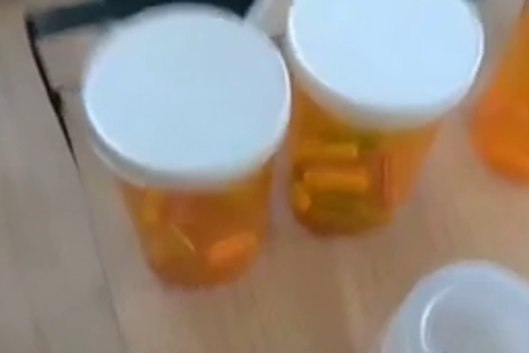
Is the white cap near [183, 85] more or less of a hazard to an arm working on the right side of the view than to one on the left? Less.
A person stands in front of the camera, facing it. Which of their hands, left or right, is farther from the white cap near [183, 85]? Left.
